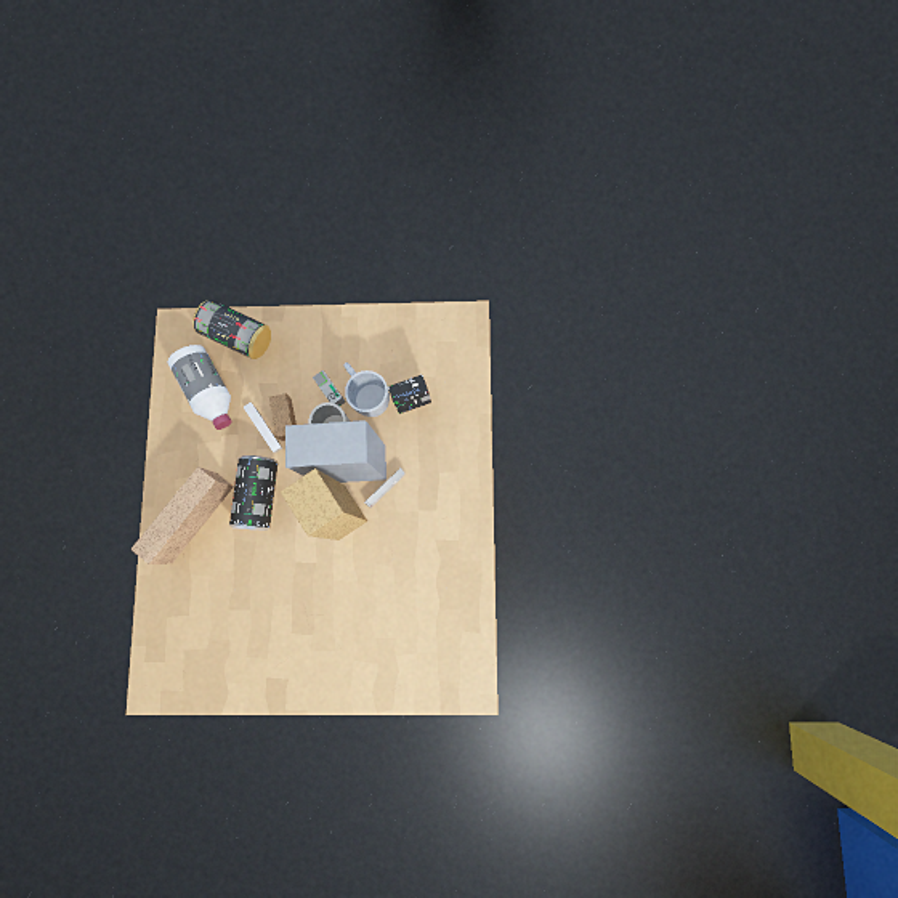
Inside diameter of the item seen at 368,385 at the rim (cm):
7 cm
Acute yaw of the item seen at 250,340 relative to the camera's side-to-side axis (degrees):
26°
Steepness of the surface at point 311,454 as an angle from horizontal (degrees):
0°
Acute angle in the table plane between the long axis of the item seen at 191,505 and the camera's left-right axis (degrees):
53°
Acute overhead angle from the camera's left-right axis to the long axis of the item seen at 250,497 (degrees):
86°
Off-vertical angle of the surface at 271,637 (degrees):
90°
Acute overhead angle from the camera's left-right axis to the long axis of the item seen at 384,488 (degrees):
44°
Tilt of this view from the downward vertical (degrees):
10°
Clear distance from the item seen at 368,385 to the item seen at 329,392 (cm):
1 cm
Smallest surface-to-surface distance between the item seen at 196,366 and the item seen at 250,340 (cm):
2 cm
